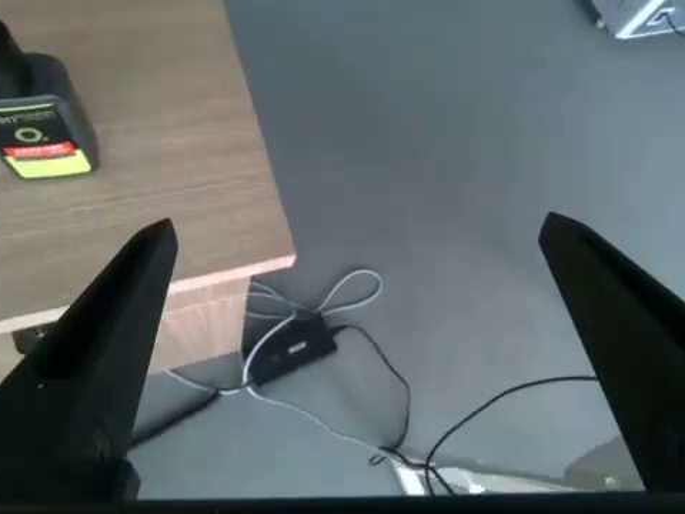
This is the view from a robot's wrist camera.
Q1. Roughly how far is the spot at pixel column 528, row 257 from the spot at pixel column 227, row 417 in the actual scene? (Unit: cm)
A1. 94.4 centimetres

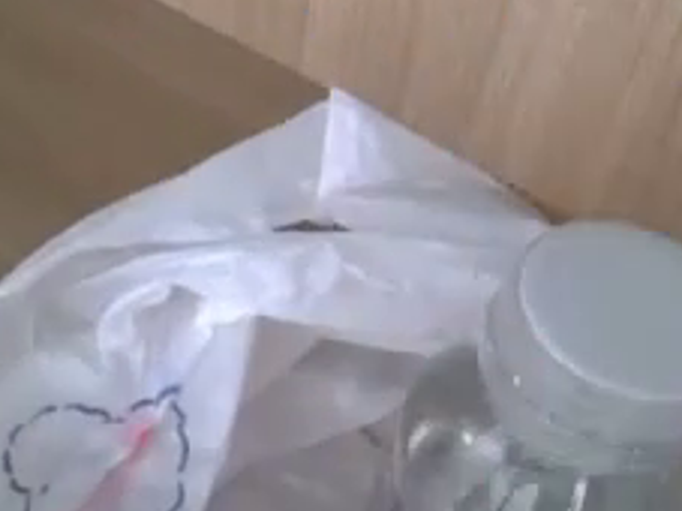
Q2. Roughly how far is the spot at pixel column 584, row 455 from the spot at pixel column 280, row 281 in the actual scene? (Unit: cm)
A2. 15.7 centimetres

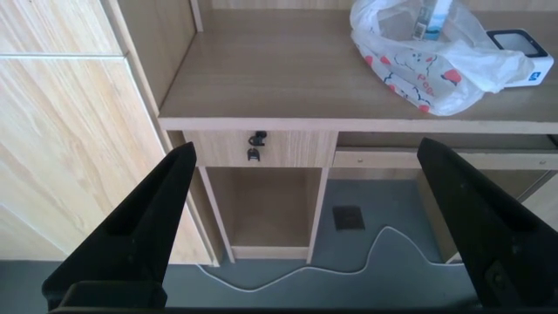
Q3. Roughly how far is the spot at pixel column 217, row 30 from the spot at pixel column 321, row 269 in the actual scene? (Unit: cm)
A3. 84.2 centimetres

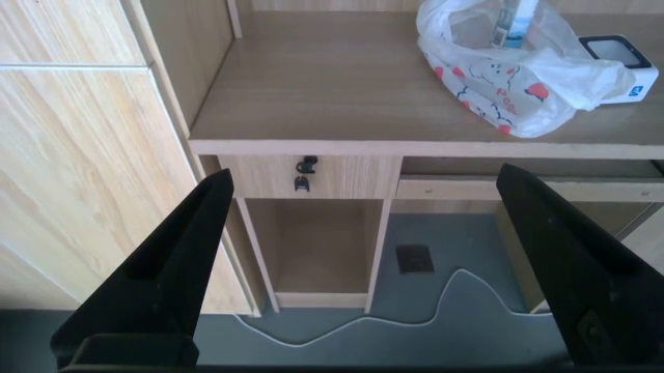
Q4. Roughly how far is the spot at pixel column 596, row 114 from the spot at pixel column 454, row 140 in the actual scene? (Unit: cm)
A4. 25.7 centimetres

